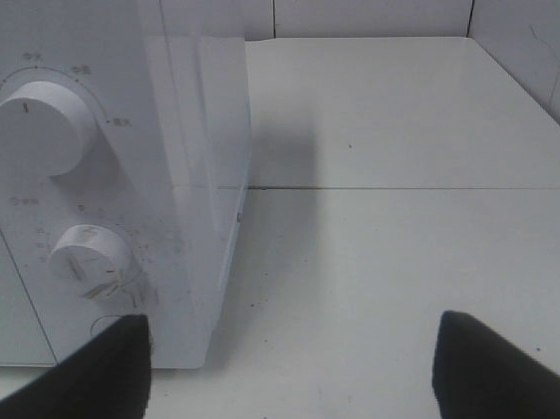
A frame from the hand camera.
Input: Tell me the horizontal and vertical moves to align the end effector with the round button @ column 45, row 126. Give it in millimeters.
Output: 98 to the left, then 35 up
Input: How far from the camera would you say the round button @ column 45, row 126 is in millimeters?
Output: 205
